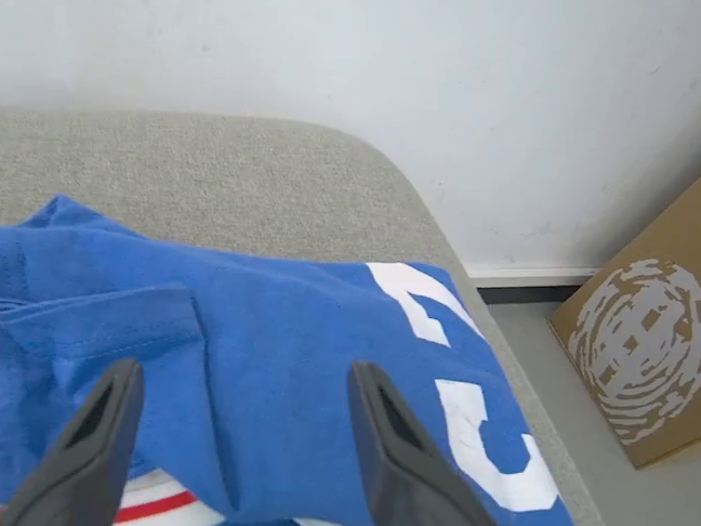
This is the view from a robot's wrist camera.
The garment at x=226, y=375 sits 6.9 inches from the camera.
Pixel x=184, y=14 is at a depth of 15.9 inches.
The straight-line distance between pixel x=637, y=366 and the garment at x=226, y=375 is 27.3 inches.
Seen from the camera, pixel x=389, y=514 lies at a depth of 3.2 inches.
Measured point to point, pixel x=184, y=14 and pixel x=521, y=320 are 25.2 inches apart.
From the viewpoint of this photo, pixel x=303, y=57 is 18.3 inches away.
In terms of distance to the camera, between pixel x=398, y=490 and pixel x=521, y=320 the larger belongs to pixel x=521, y=320.
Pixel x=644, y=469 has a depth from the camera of 28.7 inches.
